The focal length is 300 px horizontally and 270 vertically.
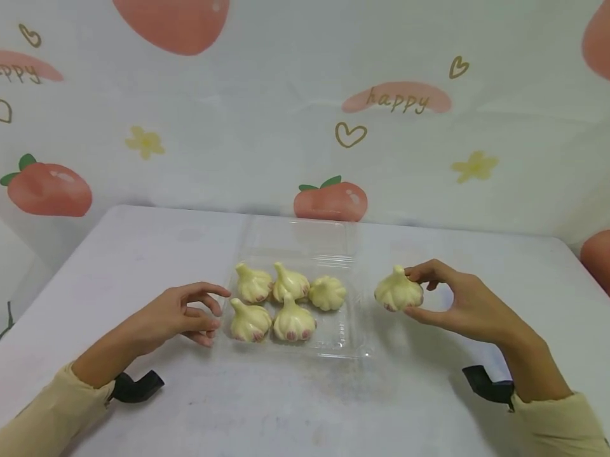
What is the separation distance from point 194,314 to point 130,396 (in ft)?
0.41

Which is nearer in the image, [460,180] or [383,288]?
[383,288]

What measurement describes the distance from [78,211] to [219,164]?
36.8 cm

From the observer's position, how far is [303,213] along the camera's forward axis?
651 millimetres

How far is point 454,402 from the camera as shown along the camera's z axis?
1.358 feet

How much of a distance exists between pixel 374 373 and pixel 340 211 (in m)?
0.35

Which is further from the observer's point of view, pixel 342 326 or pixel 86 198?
pixel 86 198

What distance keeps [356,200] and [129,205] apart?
20.19 inches

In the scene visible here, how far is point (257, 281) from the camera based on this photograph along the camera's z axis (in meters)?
0.47

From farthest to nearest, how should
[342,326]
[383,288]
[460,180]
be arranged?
[460,180] > [342,326] > [383,288]

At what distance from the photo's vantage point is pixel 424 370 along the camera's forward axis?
17.36 inches

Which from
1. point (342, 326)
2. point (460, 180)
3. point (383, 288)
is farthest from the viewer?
point (460, 180)

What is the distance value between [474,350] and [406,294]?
0.582 feet

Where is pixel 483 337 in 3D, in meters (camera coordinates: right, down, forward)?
(0.210, 0.142, 0.365)

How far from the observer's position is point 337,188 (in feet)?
2.01

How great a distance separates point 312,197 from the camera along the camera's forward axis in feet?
2.05

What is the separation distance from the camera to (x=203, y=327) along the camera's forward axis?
380mm

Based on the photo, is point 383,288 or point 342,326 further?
point 342,326

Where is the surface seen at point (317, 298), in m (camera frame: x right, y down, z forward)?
(0.019, 0.123, 0.472)

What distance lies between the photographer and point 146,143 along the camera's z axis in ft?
1.72

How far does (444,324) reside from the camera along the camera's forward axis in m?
0.38

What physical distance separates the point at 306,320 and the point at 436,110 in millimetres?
404

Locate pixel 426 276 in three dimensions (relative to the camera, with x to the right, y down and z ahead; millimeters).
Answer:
(164, 72, 413)
